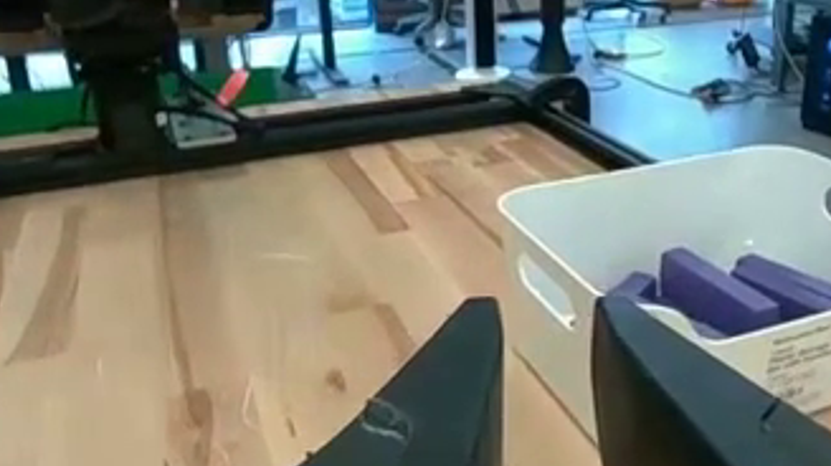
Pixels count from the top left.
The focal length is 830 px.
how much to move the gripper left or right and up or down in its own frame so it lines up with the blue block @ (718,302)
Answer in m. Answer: 0.103m right / 0.132m down.
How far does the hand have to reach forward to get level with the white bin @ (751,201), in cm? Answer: Roughly 35.5cm.
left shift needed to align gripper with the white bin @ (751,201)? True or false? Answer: False.
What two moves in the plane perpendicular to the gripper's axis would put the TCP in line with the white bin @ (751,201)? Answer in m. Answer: 0.145m right / 0.115m down.
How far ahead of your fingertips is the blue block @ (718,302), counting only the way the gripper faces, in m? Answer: Roughly 0.262m.
